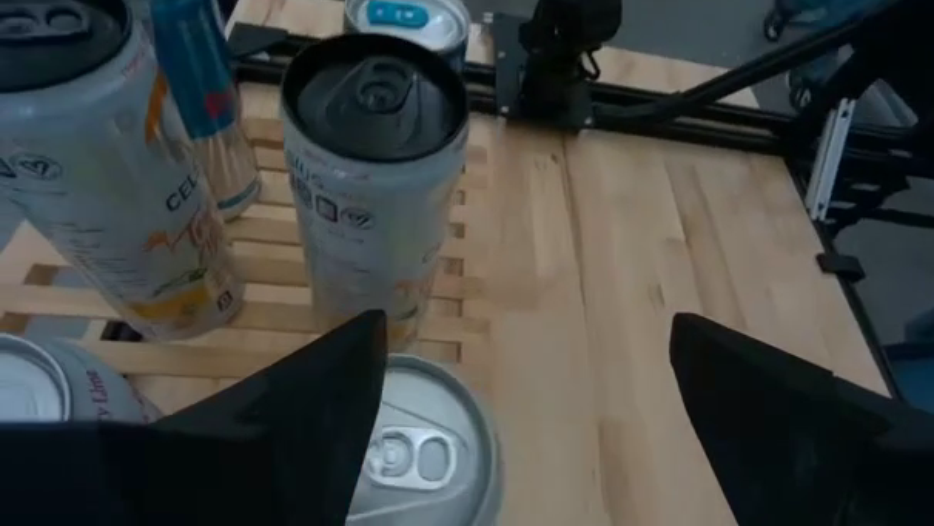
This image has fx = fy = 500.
Would you agree or disagree that, from the camera's view, the pale can located at <59, 384> is not on the gripper's left?
Answer:
disagree
Scanning upward from the bottom edge of the image, which of the pale can located at <59, 384> or the silver can located at <429, 482> do you hit first?
Answer:
the silver can
To separate the silver can located at <429, 482> from the pale can located at <59, 384> by inserting the gripper between them, on which side of the silver can located at <429, 482> does it enter in the image, right or left?
Answer:
left
